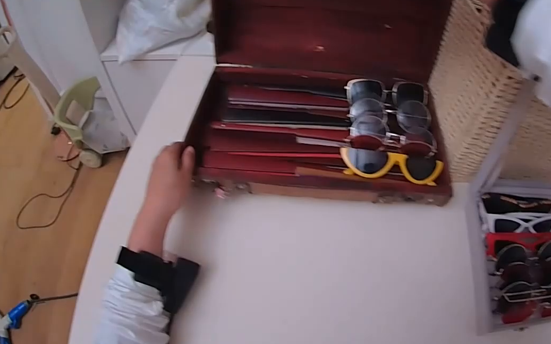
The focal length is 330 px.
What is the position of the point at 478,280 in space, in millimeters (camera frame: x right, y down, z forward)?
(258, 152, 353)

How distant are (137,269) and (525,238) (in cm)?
48.9

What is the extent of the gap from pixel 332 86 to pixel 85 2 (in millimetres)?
773

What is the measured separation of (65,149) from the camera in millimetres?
1440

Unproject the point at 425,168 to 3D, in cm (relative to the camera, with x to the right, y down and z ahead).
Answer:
(20.6, -0.2, 41.8)

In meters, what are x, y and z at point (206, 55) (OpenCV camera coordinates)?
(-0.154, -0.242, 0.652)

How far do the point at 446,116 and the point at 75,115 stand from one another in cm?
138.4

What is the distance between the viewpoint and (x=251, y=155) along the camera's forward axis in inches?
18.11

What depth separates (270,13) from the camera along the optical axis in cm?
53.9

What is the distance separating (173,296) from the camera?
0.358 meters

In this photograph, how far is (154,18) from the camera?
620 millimetres

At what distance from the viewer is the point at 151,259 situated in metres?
0.337

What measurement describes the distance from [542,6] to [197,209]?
434 millimetres

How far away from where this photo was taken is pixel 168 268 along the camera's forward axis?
1.153 ft

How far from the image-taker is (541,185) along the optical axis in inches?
14.69

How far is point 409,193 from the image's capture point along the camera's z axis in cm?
38.8
